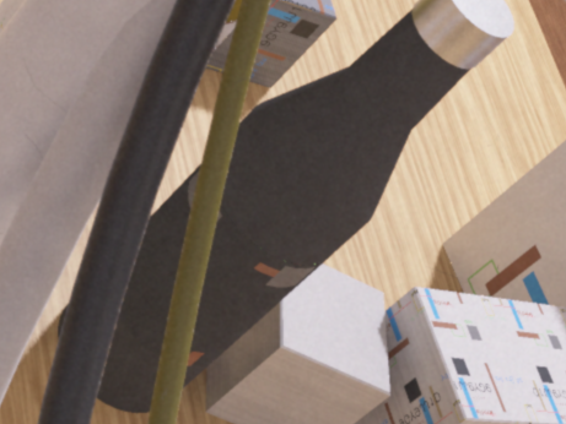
- camera distance: the spot at (457,12) less than the block at (306,364)?
- Yes
- In this picture, how far from the camera is the bottle at (298,183)? Use a full sentence.
- The camera sees the bottle at (298,183) at a depth of 0.539 meters.
- what is distance between the bottle at (298,183) and the spot at (457,12)
Use a full sentence.
- A string stretched from the bottle at (298,183) to the spot at (457,12) would measure 0.084 meters.
- Looking at this photo, what's the depth of the box at (492,403)? Use a full sentence.
- The camera depth at the box at (492,403) is 0.652 meters.
- distance camera the spot at (488,310)
Use a full sentence.
- The camera is separated from the spot at (488,310) by 0.690 meters.
- How far away from the viewer does the spot at (231,25) sit? Use a full sentence.
- Relative to the camera, the spot at (231,25) sits at a depth of 0.569 meters.
- Compare the spot at (123,131) with the spot at (481,21): which one is closer to the camera? Use a full sentence.
- When the spot at (123,131) and the spot at (481,21) are compared by distance to the camera, the closer is the spot at (123,131).
